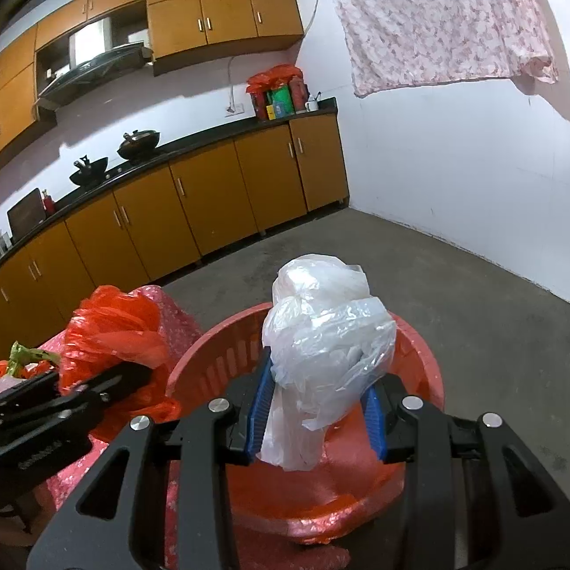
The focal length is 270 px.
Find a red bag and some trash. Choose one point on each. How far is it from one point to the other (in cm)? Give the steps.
Red bag: at (113, 327), depth ≈ 12.4 cm
Trash: at (330, 335), depth ≈ 9.2 cm
Difference across the image ≈ 12.3 cm
Depth difference = 12.4 − 9.2 = 3.2 cm
Straight-line distance = √(difference across the image² + depth difference²) = √(12.3² + 3.2²) = 12.7 cm
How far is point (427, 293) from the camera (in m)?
1.03
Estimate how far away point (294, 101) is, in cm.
168.7
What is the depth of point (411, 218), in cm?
148.5
